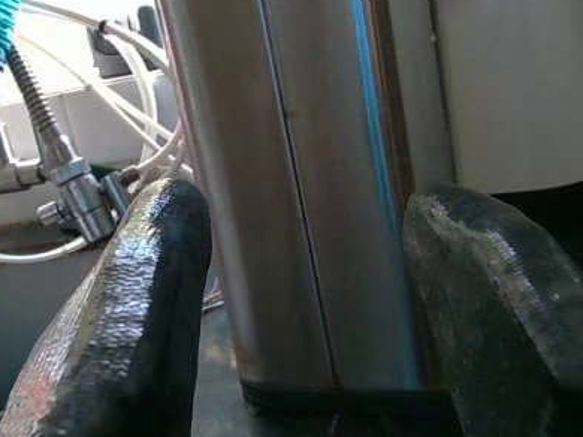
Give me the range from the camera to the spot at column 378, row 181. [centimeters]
21.9 centimeters

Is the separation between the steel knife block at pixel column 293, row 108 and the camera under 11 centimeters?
No

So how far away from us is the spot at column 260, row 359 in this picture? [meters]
0.264 meters

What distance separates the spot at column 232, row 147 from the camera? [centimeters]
22.7 centimeters

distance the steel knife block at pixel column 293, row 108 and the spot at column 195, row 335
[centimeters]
14.5 centimeters

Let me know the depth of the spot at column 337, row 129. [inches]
8.4 inches

